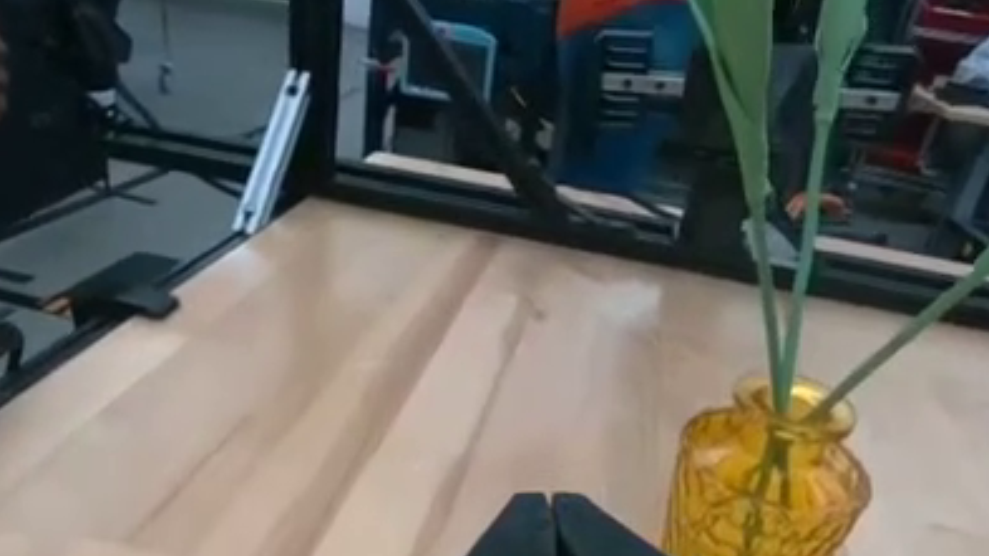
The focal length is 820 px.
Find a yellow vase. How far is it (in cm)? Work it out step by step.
Location: (768, 479)
Opposite edges: (682, 436), (844, 537)
Size in the image = sqrt((844 - 682)^2 + (537 - 436)^2) = 191 px
True size: about 6.9 cm
Distance from the camera = focal length * true size / size in the image = 820 * 6.9 / 191 = 29.6 cm
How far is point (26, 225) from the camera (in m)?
2.735
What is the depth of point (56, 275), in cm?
246.0
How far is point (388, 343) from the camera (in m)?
0.515
